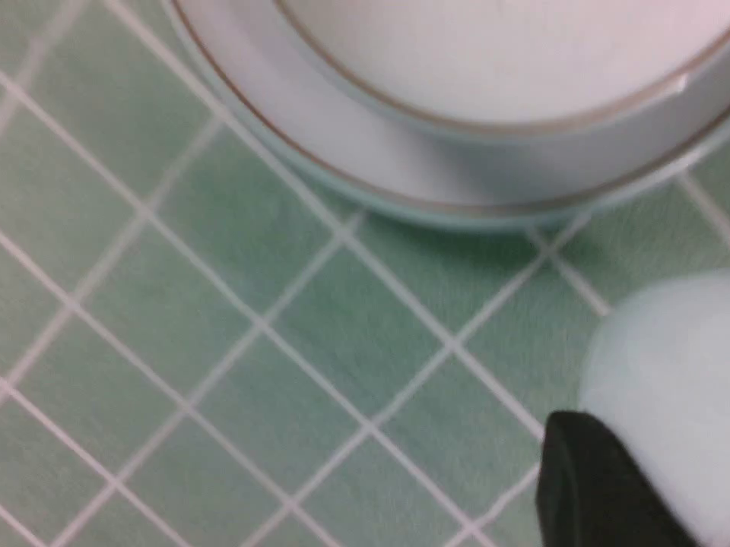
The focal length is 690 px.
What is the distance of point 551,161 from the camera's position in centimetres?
18.1

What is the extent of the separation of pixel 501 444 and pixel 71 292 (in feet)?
0.482

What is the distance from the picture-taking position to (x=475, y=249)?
207mm

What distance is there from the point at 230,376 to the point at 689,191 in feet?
0.492

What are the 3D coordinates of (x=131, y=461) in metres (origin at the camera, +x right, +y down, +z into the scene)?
(-0.080, 0.065, 0.236)

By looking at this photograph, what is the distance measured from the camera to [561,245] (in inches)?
8.05

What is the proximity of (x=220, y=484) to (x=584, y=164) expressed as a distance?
15.6cm

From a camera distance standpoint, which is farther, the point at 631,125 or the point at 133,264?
the point at 133,264

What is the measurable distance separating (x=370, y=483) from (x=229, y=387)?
57mm

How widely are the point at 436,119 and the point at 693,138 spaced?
72mm

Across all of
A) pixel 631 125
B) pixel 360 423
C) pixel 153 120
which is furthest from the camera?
pixel 360 423

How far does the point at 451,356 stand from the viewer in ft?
0.712

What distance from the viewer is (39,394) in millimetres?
232

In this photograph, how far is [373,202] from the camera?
0.608 ft

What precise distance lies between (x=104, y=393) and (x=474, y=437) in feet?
0.405

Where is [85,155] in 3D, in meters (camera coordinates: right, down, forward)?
(-0.084, -0.035, 0.208)

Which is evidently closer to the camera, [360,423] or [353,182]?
[353,182]

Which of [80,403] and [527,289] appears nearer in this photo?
[527,289]

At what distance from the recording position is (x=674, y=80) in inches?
5.52

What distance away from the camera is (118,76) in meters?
0.200

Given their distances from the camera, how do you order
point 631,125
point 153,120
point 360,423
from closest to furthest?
point 631,125 < point 153,120 < point 360,423

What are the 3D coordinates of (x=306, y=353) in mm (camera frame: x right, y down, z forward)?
(-19, 26, 220)

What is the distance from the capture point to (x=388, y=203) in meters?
0.185
